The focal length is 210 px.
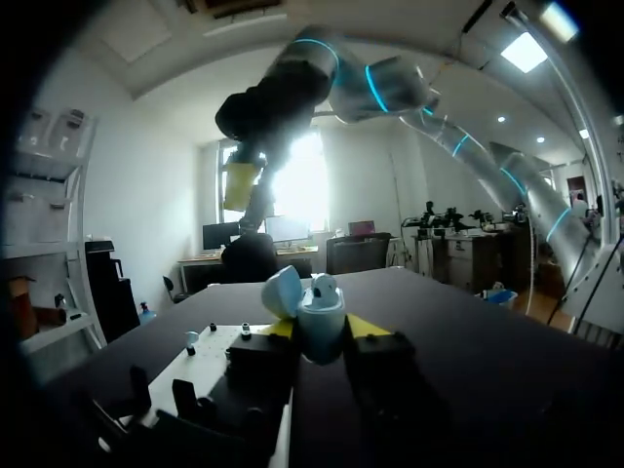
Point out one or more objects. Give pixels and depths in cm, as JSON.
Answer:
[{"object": "open case", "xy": [318, 303], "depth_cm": 10.5}]

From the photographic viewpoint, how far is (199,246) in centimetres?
252.8

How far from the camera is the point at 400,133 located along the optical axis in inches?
107.63

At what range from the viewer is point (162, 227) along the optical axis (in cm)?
180.0

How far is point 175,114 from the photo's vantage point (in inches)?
67.12

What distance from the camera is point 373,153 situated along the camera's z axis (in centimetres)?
280.9

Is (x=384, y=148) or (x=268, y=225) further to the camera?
(x=384, y=148)

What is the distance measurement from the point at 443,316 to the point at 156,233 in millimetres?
2445

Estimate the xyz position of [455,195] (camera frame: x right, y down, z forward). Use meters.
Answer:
(1.951, -0.623, 2.469)

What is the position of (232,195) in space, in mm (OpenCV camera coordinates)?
(-73, -35, 156)

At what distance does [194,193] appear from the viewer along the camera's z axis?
2.484 metres

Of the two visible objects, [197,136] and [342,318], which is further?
[197,136]

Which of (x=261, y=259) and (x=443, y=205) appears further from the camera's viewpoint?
(x=443, y=205)

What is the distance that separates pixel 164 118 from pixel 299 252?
2.437 metres

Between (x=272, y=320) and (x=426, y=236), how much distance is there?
211.2 centimetres

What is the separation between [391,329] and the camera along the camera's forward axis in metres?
0.267

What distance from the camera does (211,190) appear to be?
8.821 feet

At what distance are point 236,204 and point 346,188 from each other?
272.4cm
